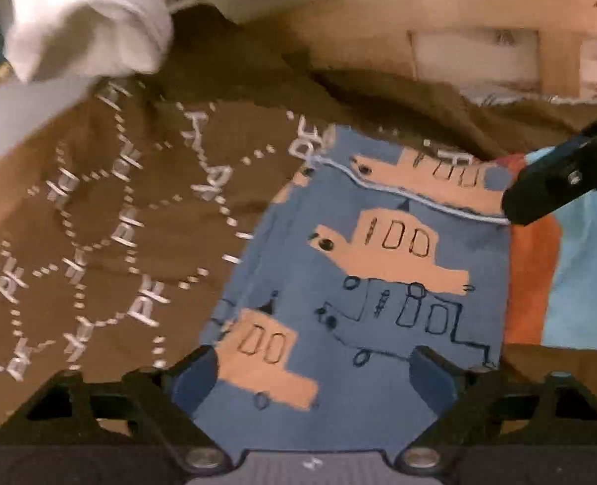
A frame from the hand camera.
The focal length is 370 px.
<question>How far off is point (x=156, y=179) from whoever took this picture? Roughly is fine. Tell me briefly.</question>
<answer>The range from the camera to point (x=156, y=179) is 274 millimetres.</answer>
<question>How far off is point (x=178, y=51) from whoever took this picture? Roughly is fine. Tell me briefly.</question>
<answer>The range from the camera to point (x=178, y=51) is 315 millimetres.</answer>
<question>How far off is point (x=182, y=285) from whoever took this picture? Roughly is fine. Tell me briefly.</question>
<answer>The range from the camera to point (x=182, y=285) is 221 millimetres.</answer>
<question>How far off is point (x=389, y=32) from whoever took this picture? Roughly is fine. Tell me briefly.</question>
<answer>The range from the camera to point (x=389, y=32) is 346 millimetres.</answer>
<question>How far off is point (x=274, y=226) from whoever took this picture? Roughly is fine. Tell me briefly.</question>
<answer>The range from the camera to point (x=274, y=226) is 217 millimetres.</answer>
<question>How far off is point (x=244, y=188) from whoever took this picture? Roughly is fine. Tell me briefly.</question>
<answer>The range from the camera to point (x=244, y=188) is 235 millimetres.</answer>
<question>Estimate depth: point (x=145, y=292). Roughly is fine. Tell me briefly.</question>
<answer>Relative to the camera, point (x=145, y=292) sits at a depth of 227 millimetres.</answer>
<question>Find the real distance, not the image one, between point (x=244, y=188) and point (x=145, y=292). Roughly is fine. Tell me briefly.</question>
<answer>Straight-line distance, point (x=244, y=188) to point (x=145, y=292): 94 millimetres.</answer>
